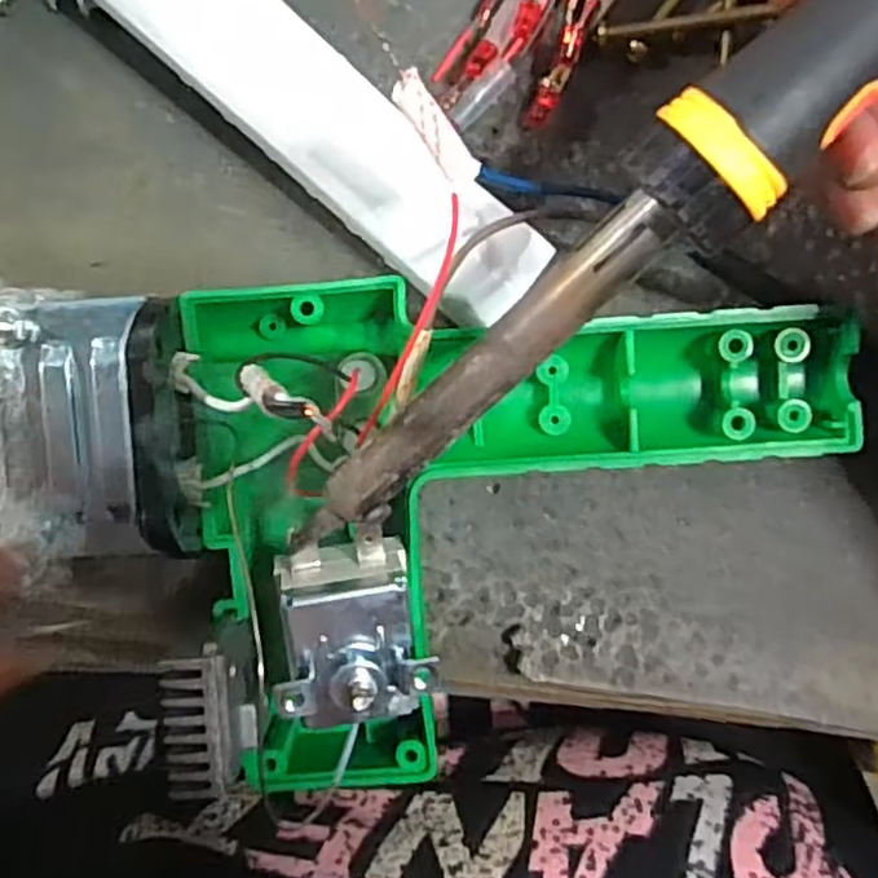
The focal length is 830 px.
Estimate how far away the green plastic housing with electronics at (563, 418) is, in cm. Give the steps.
Edges: (196, 435), (865, 435)
Actual size ≈ 15.8 cm
Apparent size = 865 - 196 = 669 px
Distance from the camera = focal length × actual size / apparent size = 830 × 15.8 / 669 = 19.6 cm
